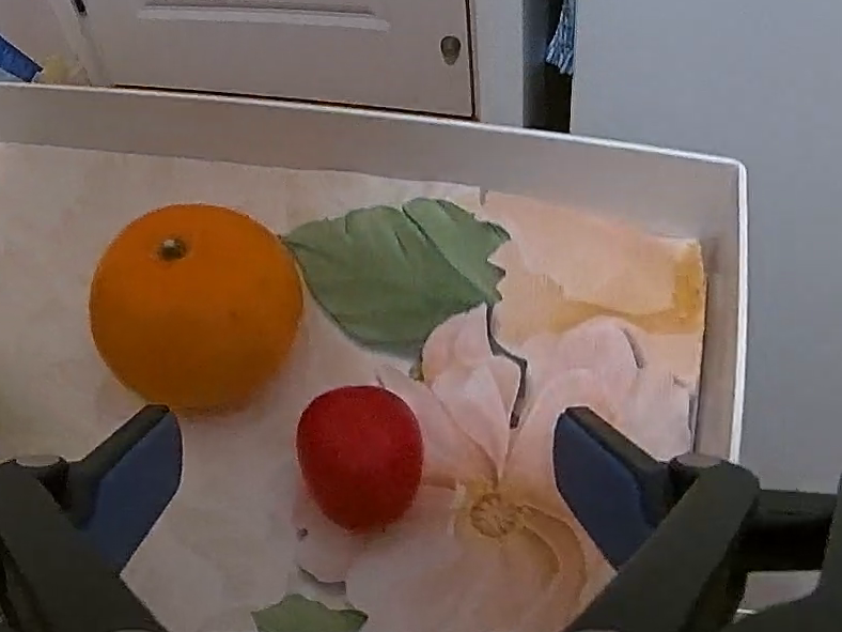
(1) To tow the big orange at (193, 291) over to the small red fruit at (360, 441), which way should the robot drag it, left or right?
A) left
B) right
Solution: B)
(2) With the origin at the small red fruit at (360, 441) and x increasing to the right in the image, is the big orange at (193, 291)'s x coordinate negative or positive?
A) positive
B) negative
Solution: B)
